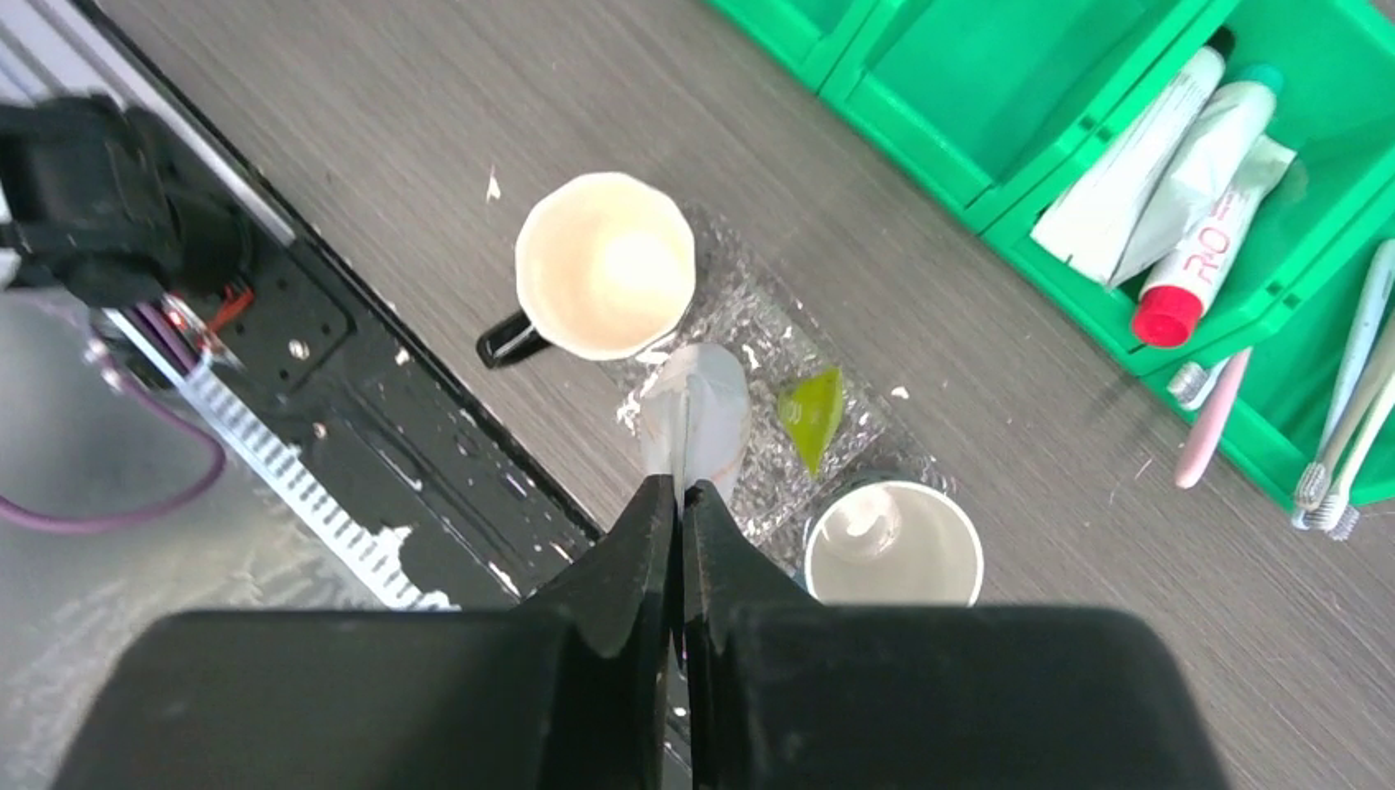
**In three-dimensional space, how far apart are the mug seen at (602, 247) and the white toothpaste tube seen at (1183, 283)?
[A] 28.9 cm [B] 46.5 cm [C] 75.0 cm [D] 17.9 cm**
A

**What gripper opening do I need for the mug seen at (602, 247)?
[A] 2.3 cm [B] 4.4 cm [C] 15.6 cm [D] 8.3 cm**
D

